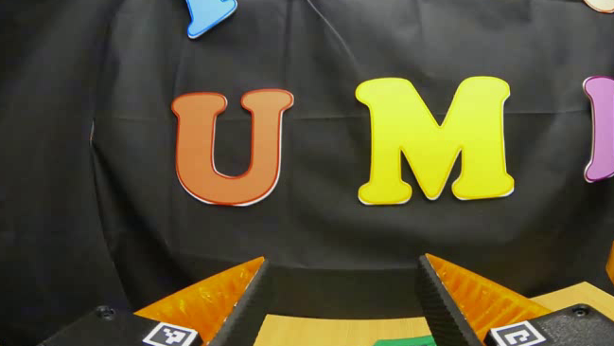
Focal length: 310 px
How far off is the point at (383, 278) from whoever took this picture, in cm? -> about 62.0 cm
Give me the range from the camera to the point at (146, 27). I need it in cm. -> about 70.0 cm
Guess how far the point at (332, 337) is from the lens. I need it in cm. -> about 58.8 cm
